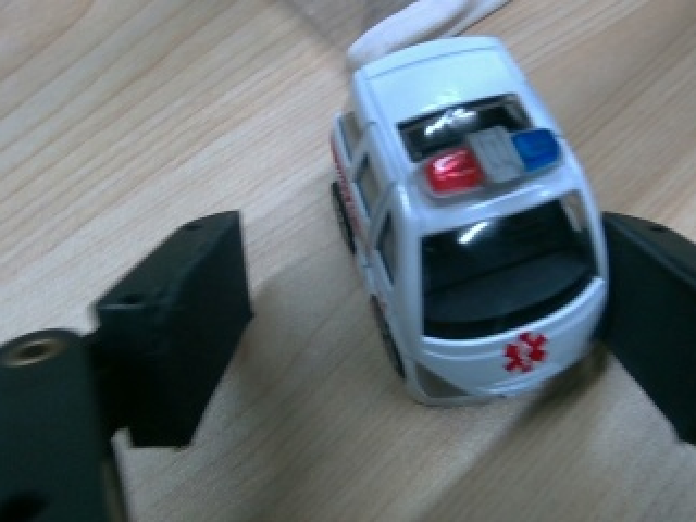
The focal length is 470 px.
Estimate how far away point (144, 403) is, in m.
0.066
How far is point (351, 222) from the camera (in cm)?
9.7
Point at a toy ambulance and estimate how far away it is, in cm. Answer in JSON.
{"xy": [464, 201], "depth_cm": 7.5}
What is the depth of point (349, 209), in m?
0.093
